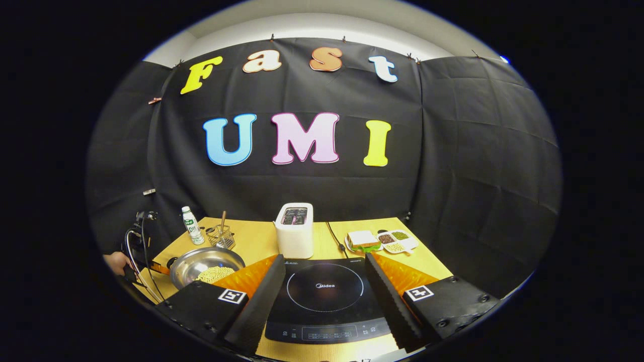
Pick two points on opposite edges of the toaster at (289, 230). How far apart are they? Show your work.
True size ≈ 12.3 cm
Edges: (276, 231), (313, 230)
Size in pixels = √((313 − 276)² + (231 − 230)²) = 37 px
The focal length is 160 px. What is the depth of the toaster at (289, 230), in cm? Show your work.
Distance from the camera = focal length × true size / size in pixels = 160 × 12.3 / 37 = 53.2 cm
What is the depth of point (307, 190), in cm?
94.4
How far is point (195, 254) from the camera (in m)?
0.38
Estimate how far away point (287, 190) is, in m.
0.92
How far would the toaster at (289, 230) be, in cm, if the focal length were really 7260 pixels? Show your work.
Distance from the camera = focal length × true size / size in pixels = 7260 × 12.3 / 37 = 2413.5 cm
